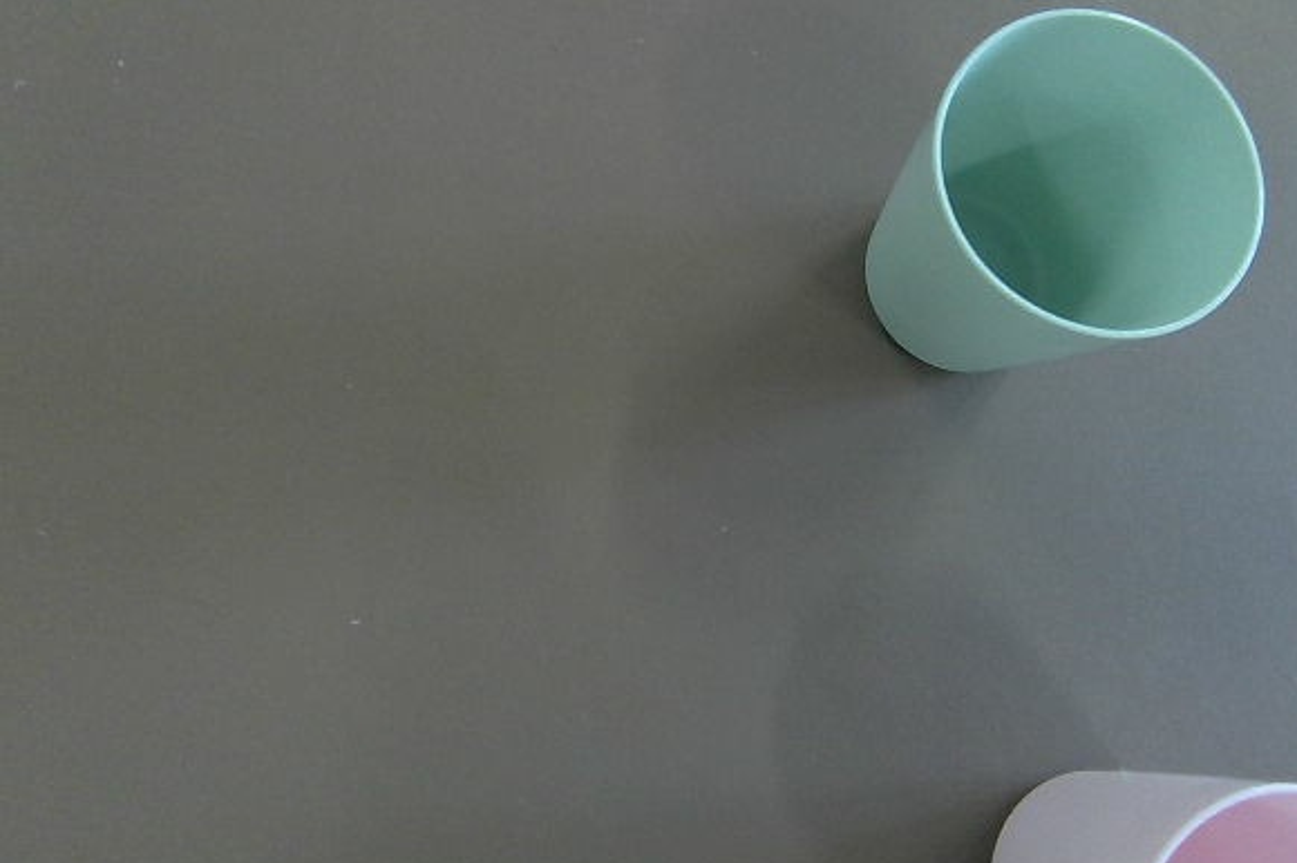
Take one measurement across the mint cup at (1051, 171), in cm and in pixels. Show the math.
Actual size ~ 7.5 cm
Edge pixels: (1017, 20), (1091, 349)
Apparent size = sqrt((1091 - 1017)**2 + (349 - 20)**2) = 337 px
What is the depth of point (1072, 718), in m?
0.285
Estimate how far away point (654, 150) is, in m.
0.296
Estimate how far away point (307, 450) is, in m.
0.265
